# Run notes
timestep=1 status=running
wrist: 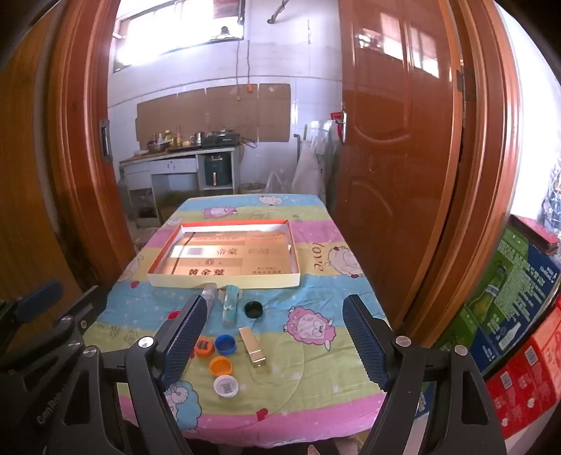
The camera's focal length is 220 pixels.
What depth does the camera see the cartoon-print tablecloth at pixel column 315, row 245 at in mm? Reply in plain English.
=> Close to 526 mm.
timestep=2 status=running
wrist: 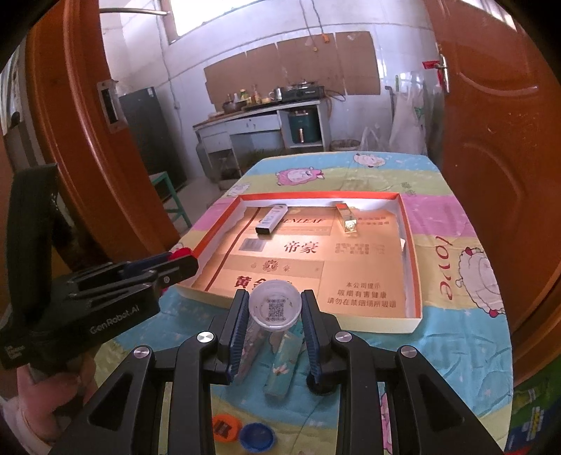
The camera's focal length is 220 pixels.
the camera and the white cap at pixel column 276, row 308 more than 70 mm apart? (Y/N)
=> Y
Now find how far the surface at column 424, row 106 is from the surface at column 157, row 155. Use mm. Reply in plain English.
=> The distance is about 2788 mm.
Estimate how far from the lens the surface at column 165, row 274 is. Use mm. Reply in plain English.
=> Approximately 145 mm.
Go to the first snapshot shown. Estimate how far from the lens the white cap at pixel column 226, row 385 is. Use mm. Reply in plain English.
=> It's 225 mm away.
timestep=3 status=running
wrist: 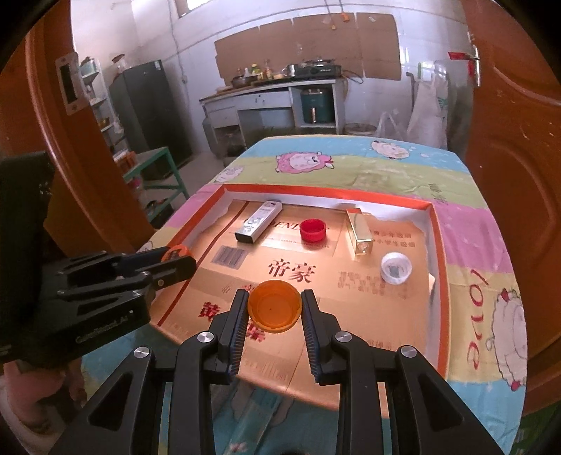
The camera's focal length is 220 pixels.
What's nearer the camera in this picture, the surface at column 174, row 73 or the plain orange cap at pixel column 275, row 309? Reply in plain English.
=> Closer: the plain orange cap at pixel column 275, row 309
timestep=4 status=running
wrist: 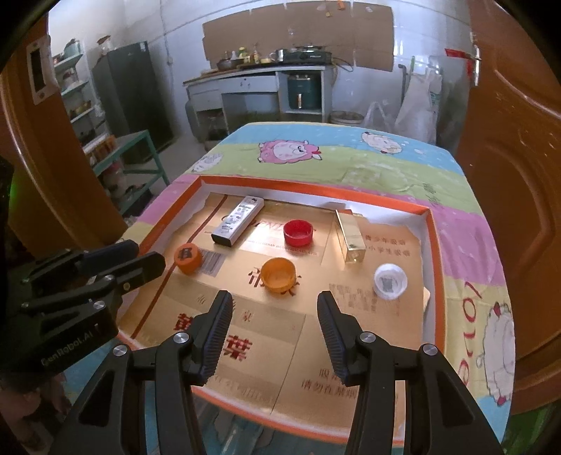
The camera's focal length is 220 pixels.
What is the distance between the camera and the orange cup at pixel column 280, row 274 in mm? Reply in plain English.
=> Around 186 mm.
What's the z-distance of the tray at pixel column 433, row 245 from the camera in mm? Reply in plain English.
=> Close to 173 mm.
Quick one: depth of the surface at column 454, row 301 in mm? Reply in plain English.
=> Its depth is about 156 mm.
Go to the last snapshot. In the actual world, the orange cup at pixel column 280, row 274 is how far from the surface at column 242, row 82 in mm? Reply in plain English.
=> roughly 1665 mm
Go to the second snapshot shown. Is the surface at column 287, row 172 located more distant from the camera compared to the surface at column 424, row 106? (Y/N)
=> N
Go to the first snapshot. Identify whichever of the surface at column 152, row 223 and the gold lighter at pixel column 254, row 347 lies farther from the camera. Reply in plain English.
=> The surface at column 152, row 223 is the farther one.
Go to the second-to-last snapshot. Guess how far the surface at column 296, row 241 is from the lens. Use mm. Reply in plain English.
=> Looks like 246 mm.
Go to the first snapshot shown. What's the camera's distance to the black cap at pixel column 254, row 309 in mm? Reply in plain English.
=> It's about 345 mm away.
